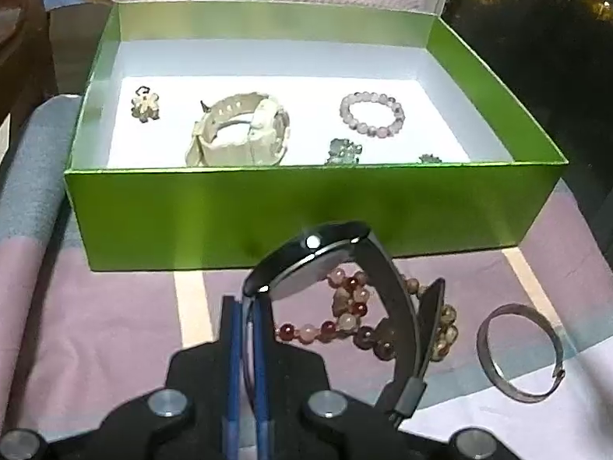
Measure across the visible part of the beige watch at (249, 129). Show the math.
Physical size ≈ 6.1 cm
Opposite edges: (193, 130), (288, 129)
Apparent size = sqrt((288 - 193)^2 + (130 - 129)^2) = 95 px
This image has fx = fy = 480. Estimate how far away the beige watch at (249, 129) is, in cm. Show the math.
Distance from the camera = focal length * physical size / apparent size = 480 * 6.1 / 95 = 30.8 cm
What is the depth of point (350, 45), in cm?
39.2
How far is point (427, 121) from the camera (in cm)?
37.4
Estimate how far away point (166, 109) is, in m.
0.363
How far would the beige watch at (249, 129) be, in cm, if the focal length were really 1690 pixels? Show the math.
Distance from the camera = focal length * physical size / apparent size = 1690 * 6.1 / 95 = 108.5 cm
